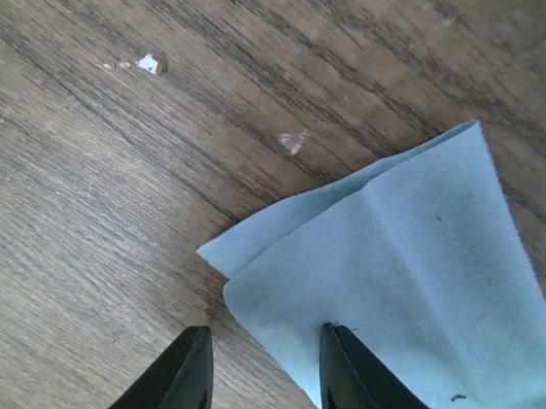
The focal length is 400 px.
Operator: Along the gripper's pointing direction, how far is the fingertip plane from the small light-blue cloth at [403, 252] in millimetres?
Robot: 6
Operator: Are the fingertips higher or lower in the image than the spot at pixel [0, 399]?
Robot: higher
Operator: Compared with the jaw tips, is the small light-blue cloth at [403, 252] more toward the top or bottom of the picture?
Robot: top
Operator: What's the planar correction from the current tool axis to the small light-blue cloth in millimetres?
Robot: right: 31, up: 23
